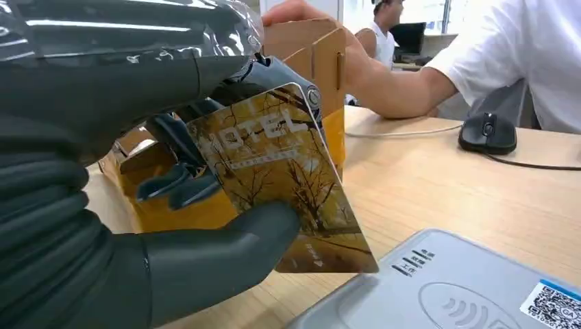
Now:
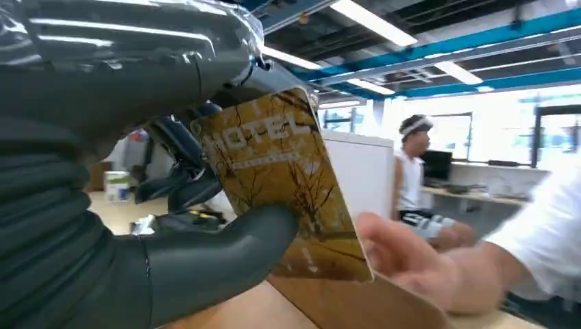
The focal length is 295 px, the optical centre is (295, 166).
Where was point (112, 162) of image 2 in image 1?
hidden
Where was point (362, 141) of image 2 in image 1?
out of view
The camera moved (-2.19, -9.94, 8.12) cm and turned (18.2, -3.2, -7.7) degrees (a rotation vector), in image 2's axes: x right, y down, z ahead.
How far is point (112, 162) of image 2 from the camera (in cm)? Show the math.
Same point in image 1: hidden, so can't triangulate
Depth ≈ 140.1 cm
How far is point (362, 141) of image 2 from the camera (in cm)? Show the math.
Same point in image 1: out of view, so can't triangulate
Depth ≈ 51.7 cm
